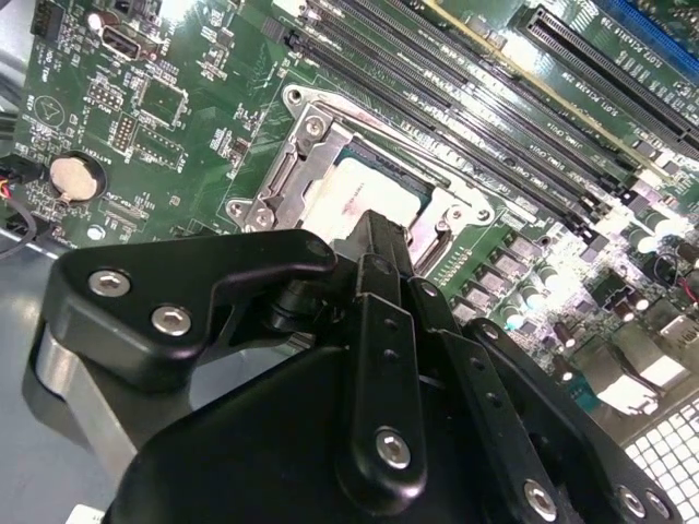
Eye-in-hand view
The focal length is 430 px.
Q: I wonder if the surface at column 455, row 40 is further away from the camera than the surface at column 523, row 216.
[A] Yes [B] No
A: [B] No
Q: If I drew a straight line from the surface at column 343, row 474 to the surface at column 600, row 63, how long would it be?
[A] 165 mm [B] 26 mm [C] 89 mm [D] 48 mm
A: [A] 165 mm
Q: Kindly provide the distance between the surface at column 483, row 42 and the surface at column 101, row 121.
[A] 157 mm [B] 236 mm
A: [A] 157 mm
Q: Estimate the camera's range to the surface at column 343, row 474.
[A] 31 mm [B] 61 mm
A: [B] 61 mm
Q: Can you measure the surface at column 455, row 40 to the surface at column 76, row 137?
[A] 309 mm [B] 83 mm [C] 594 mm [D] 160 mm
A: [D] 160 mm
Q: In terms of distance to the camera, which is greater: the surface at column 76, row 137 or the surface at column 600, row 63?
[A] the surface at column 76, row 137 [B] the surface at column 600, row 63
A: [A] the surface at column 76, row 137
